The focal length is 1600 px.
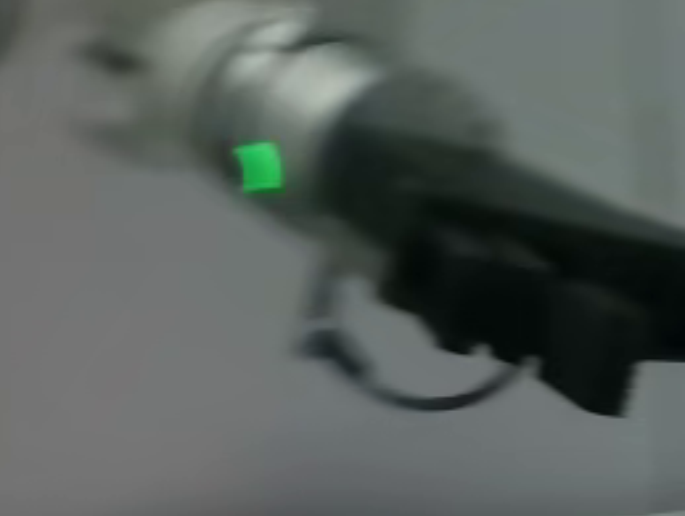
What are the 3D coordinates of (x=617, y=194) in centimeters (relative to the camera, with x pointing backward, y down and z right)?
(-86.9, -3.5, 15.0)

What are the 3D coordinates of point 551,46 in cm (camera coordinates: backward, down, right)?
(-85.1, -11.4, 11.1)

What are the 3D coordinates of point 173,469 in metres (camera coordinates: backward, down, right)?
(-0.869, 0.112, -0.088)

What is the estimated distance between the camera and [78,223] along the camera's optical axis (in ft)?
2.76

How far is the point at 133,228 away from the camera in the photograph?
2.772 ft

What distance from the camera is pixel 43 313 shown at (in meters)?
0.85

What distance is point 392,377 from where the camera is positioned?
875mm

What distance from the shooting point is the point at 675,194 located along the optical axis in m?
0.87

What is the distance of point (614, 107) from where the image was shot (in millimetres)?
860

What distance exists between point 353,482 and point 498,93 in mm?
226

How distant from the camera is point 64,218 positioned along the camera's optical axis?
33.10 inches

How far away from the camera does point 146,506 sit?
87.0 centimetres

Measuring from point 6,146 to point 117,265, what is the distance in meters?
0.08

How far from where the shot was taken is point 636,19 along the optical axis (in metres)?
0.85

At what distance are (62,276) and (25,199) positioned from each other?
0.04 metres
